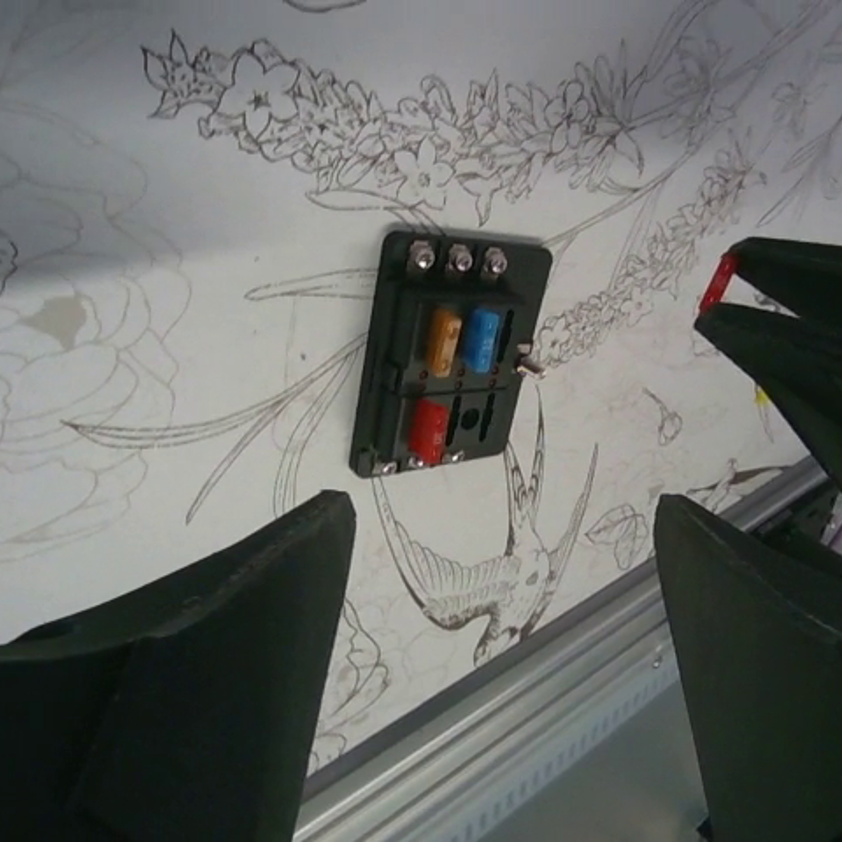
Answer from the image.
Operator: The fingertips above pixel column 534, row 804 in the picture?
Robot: yes
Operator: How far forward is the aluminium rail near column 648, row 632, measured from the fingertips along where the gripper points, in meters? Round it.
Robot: 0.11
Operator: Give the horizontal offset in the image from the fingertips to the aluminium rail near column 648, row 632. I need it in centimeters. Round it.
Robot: right 10
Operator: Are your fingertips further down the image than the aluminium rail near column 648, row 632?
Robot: no
